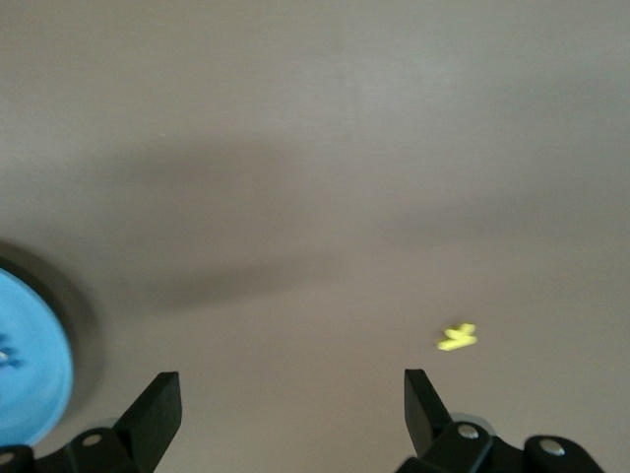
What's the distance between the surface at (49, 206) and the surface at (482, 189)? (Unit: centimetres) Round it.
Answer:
Measured in 3D, the distance from the surface at (49, 206) to the surface at (482, 189) is 37 centimeters.
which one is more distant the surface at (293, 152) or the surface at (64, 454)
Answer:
Of the surface at (293, 152) and the surface at (64, 454), the more remote from the camera is the surface at (293, 152).
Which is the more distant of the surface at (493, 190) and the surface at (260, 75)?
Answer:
As for the surface at (493, 190) and the surface at (260, 75), the farther away is the surface at (493, 190).
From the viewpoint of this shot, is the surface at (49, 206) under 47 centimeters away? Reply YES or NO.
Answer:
YES.
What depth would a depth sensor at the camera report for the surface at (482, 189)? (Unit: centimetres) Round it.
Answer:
The camera's distance to the surface at (482, 189) comes out to 34 centimeters.
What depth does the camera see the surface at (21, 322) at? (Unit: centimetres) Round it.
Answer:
The range from the camera to the surface at (21, 322) is 32 centimeters.
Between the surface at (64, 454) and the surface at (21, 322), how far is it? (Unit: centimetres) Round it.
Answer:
distance from the surface at (21, 322) to the surface at (64, 454) is roughly 29 centimeters
